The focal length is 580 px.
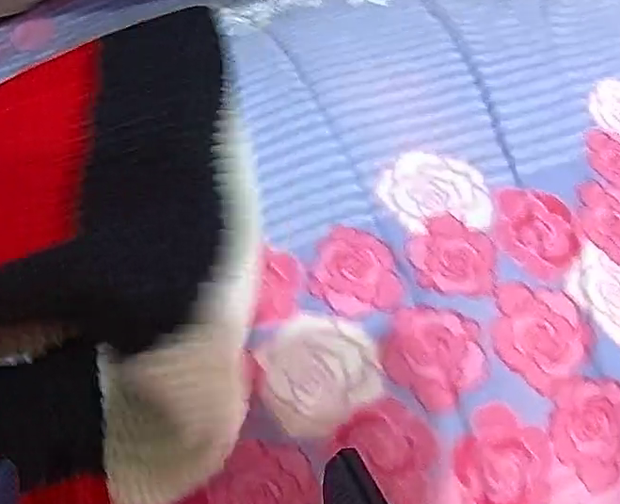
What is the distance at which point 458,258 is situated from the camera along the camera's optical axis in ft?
0.61

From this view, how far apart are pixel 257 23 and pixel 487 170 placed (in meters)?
0.13

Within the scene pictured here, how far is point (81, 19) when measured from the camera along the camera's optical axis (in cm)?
32.7

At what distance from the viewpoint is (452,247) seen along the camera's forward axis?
189mm

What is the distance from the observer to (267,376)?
0.558 ft

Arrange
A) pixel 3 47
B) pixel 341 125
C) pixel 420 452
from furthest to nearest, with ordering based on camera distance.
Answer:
pixel 3 47 > pixel 341 125 > pixel 420 452

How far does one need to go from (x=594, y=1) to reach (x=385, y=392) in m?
0.21

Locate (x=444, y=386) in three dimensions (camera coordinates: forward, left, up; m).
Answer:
(0.165, -0.040, -0.038)

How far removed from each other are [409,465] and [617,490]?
0.217 feet

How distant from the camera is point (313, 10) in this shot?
254 millimetres

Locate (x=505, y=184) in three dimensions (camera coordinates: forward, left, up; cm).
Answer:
(20.0, -7.1, 2.5)

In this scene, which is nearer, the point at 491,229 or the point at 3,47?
the point at 491,229

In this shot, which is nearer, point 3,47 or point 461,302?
point 461,302

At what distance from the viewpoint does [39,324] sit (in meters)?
0.17

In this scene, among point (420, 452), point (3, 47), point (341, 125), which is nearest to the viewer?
point (420, 452)

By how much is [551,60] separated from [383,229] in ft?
0.37

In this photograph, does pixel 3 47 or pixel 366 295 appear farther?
pixel 3 47

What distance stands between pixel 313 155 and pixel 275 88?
39 mm

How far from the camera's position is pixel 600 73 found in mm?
219

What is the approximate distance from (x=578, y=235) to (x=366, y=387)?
92 mm

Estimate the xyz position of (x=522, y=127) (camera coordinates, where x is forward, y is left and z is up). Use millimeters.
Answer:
(209, -82, 48)

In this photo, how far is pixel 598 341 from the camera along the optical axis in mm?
168

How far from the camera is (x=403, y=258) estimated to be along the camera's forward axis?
0.620 ft
